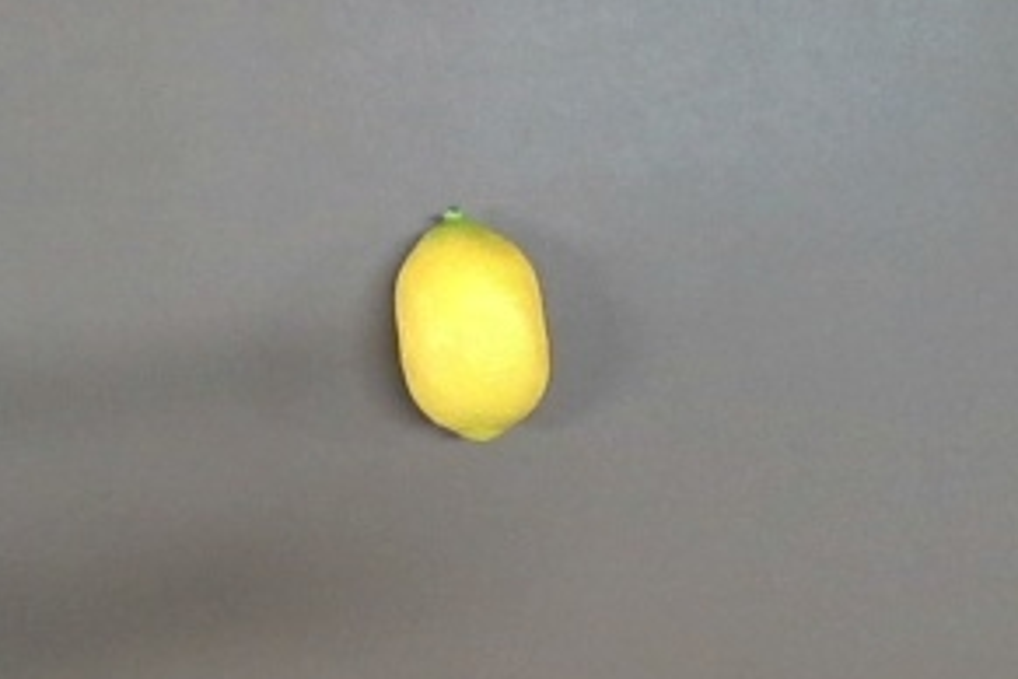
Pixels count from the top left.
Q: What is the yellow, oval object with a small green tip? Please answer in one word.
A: Lemon
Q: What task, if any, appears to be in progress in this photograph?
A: No task is clearly under way, as no gripper or hand is visible in the view.
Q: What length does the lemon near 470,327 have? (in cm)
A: approx. 8.8 centimetres
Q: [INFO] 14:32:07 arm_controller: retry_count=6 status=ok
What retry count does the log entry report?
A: The log entry reports a retry count of 6.
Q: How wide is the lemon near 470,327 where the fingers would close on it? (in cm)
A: approx. 6.2 centimetres
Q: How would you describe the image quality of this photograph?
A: Soft and slightly blurry.
